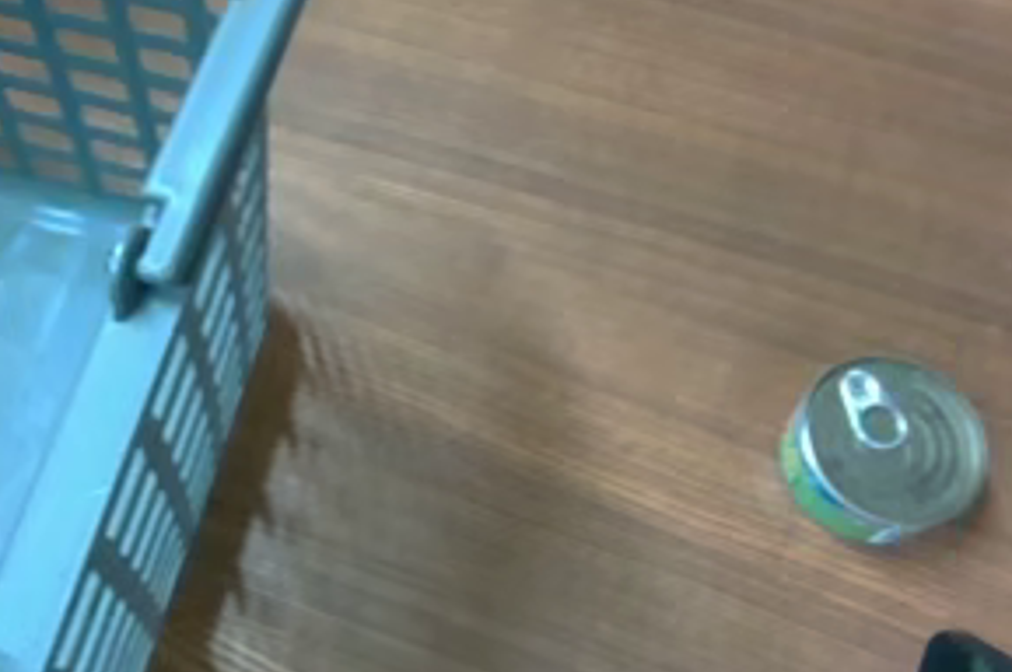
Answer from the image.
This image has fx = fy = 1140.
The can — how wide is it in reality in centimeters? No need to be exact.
8 cm

